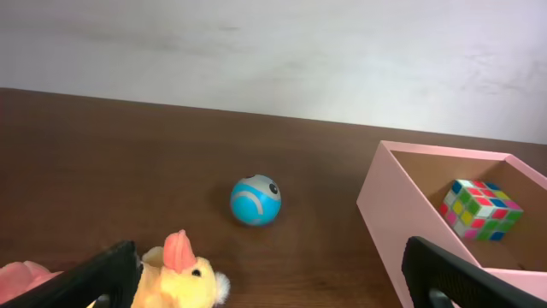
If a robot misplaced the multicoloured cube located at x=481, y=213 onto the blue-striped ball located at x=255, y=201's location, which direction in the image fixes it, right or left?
Right.
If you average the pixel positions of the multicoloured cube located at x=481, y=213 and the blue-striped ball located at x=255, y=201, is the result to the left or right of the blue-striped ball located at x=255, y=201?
Right.
